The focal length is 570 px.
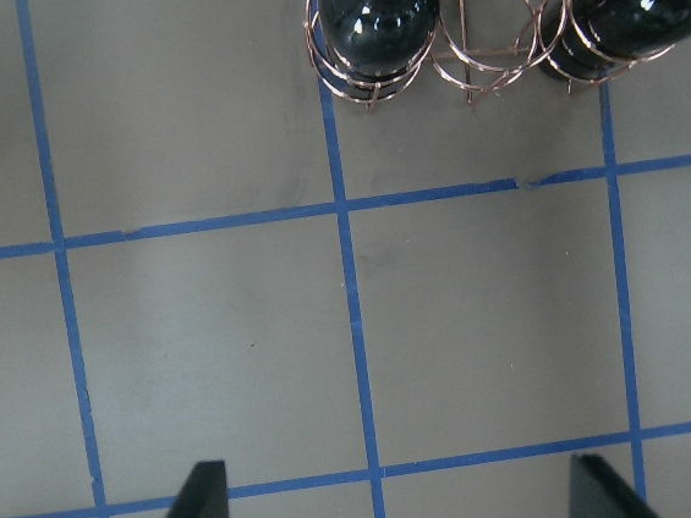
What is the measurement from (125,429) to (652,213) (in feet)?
1.644

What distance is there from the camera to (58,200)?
0.487m

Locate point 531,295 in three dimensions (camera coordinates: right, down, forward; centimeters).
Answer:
(16.4, 3.2, 49.5)

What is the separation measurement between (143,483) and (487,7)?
0.510 m

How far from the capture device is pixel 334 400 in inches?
19.69

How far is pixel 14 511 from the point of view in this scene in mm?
505

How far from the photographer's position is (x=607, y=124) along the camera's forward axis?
1.593 feet

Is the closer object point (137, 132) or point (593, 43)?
point (593, 43)

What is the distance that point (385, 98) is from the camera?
0.481 m

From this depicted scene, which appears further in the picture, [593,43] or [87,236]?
[87,236]

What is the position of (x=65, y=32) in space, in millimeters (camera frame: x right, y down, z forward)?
(-235, -191, 477)

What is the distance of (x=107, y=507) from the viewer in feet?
1.657

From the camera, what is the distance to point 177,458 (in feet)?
1.649

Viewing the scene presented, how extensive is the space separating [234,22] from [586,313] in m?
0.395

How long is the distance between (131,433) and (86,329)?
10.0cm

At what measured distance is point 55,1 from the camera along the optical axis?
0.475 meters

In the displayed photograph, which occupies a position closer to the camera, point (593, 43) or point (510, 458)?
point (593, 43)

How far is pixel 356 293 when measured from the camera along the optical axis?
494 millimetres

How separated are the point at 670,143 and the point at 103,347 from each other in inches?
20.70

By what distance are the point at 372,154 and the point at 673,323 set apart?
0.307 meters

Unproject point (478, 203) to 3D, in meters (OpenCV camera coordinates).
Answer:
(0.116, -0.048, 0.489)
